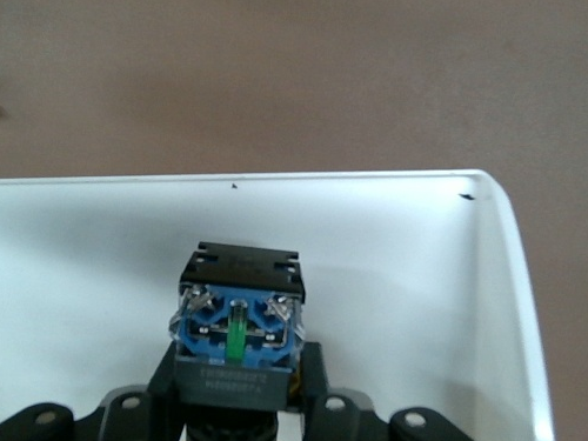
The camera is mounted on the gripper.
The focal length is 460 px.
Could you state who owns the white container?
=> The owner of the container cannot be determined from the photo.
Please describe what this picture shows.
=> The picture shows a black gripper with a black and blue component bearing a green part between its jaws, above a white container on a brown surface.
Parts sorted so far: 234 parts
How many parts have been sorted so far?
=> A total of 234 parts have been sorted so far.
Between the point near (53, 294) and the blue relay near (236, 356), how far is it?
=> 5.5 inches
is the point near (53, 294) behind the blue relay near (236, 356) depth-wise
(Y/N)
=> Y
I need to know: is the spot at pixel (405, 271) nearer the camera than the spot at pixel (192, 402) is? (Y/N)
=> N
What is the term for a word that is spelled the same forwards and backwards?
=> Such a word is called a palindrome.
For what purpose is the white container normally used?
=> It is normally used to hold or store items.
